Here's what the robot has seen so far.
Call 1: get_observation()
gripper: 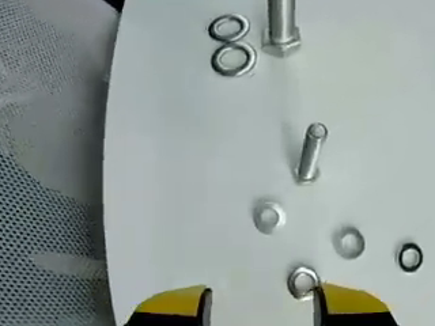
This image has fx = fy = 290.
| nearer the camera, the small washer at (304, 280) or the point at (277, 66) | The small washer at (304, 280). |
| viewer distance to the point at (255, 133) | 19.2 cm. |
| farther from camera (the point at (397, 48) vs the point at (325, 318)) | The point at (397, 48). |
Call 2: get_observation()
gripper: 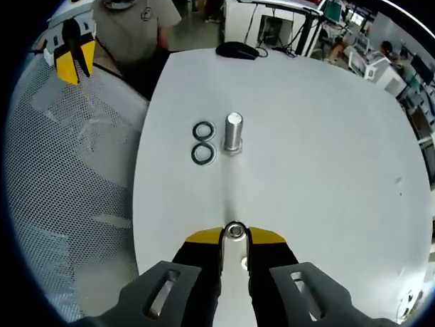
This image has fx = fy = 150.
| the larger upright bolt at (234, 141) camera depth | 18.8 cm. |
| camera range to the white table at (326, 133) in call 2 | 22.6 cm. |
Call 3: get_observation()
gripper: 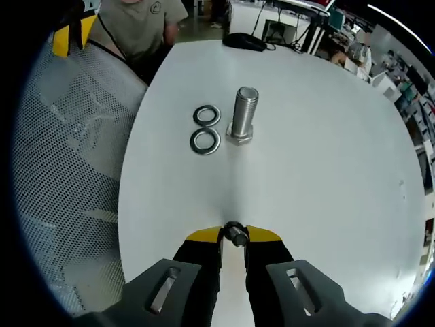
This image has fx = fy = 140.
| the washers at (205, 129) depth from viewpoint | 17.2 cm. |
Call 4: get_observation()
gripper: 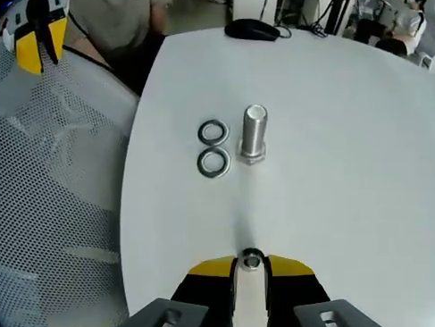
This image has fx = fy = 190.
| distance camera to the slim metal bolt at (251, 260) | 11.5 cm. |
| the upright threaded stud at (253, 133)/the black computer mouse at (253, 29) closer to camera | The upright threaded stud. |
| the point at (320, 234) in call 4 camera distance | 15.7 cm. |
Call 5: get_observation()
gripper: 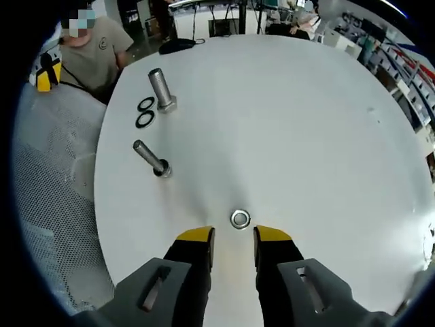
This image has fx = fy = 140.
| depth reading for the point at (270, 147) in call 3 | 16.9 cm. |
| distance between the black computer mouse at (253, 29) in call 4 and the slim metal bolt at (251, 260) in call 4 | 37.7 cm. |
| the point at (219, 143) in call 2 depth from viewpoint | 22.3 cm. |
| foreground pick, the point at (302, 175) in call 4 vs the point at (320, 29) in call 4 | The point at (302, 175) in call 4. |
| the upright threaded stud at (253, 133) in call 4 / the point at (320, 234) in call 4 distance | 11.9 cm. |
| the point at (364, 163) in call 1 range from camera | 16.9 cm. |
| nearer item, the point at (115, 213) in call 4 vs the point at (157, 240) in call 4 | The point at (157, 240) in call 4. |
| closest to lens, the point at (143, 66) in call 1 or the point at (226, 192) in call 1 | The point at (226, 192) in call 1. |
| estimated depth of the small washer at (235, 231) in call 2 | 12.0 cm. |
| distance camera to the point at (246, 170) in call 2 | 20.5 cm. |
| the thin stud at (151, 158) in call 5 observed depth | 11.3 cm. |
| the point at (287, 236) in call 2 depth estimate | 16.8 cm. |
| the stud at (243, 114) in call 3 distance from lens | 12.7 cm. |
